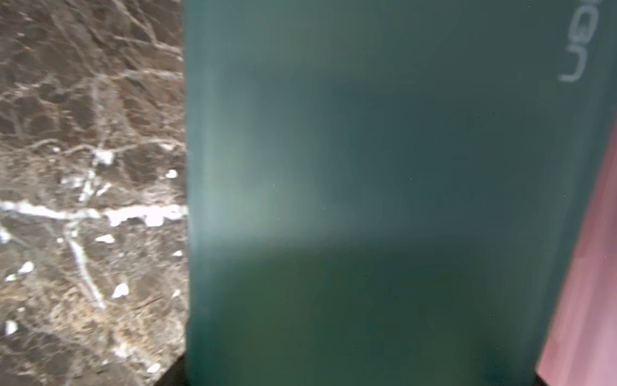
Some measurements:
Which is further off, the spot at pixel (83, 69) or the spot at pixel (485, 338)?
spot at pixel (83, 69)
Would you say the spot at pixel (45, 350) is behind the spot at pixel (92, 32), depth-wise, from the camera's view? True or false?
True
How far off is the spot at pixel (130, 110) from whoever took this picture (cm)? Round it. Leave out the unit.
16
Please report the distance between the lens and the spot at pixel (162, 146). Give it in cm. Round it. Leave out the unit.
16
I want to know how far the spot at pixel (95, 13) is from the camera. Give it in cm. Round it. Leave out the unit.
16
